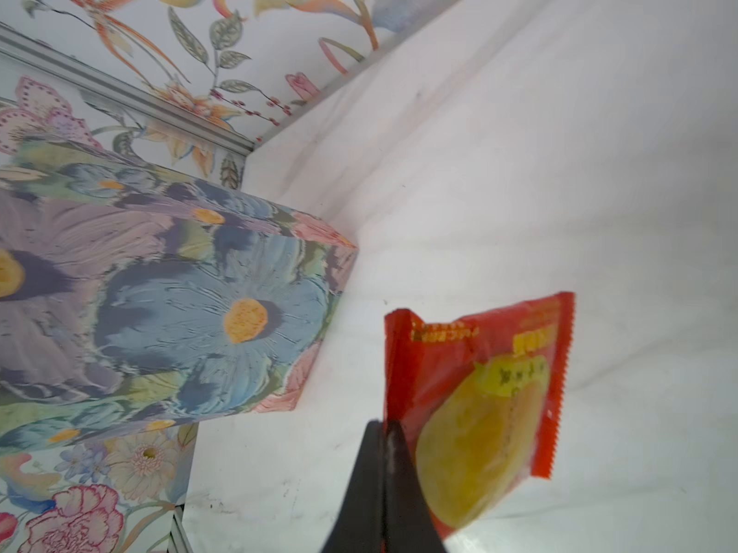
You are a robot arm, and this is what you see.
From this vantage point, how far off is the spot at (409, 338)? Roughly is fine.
9 cm.
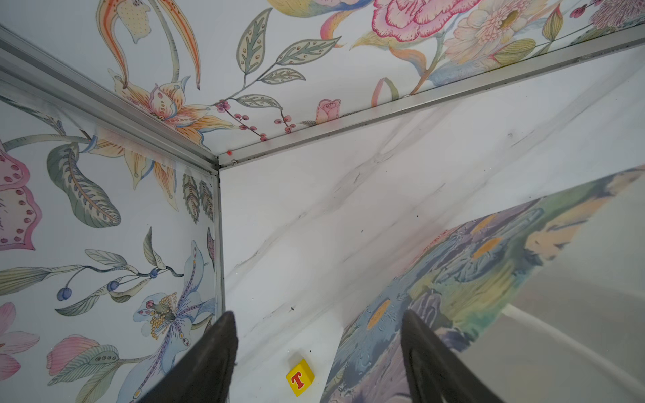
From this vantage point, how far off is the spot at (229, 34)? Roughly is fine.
27 cm.
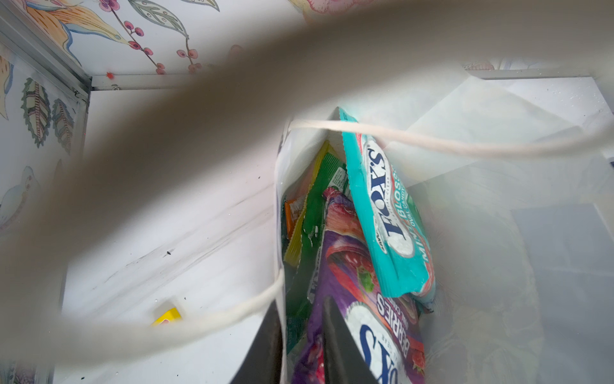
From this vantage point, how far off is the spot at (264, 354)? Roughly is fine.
6 cm.
